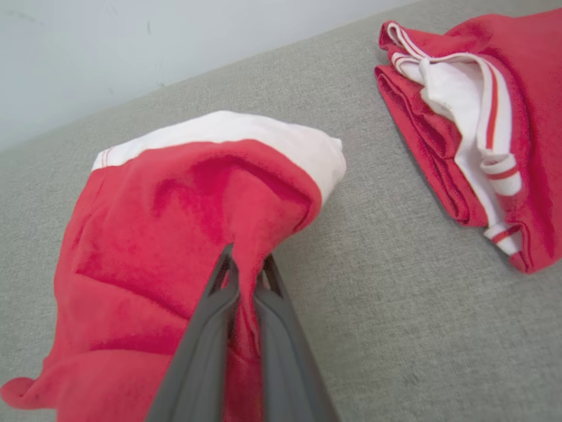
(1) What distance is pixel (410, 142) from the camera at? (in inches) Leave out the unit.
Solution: 7.4
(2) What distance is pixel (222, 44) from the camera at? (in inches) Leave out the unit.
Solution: 17.9
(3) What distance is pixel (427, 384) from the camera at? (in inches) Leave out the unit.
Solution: 5.1
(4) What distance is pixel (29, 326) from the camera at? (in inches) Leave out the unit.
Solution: 6.9
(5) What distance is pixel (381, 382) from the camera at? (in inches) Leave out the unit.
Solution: 5.2
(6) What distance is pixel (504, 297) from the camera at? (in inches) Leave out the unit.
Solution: 5.6
